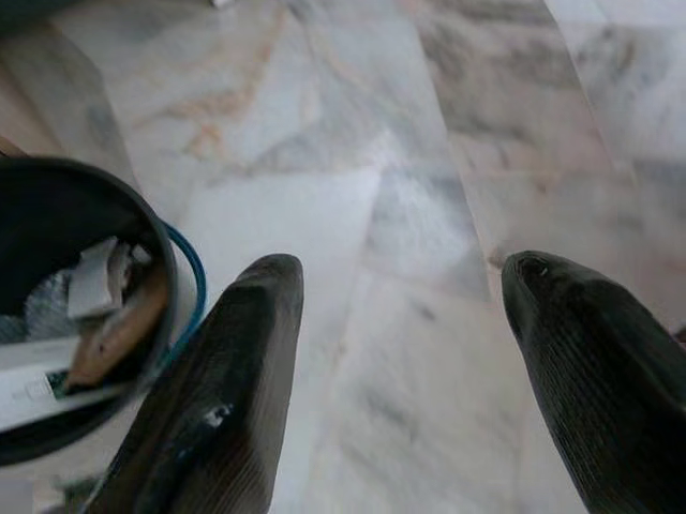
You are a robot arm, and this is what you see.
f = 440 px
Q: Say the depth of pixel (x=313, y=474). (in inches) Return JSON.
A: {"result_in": 26}
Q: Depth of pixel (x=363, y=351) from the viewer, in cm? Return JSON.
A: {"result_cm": 71}
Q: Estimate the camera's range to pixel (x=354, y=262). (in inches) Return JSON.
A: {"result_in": 29}
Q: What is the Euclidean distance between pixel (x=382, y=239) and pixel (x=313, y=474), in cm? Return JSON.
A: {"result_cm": 39}
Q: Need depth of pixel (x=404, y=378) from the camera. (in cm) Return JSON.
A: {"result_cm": 71}
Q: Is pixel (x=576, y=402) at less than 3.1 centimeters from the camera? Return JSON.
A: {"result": false}
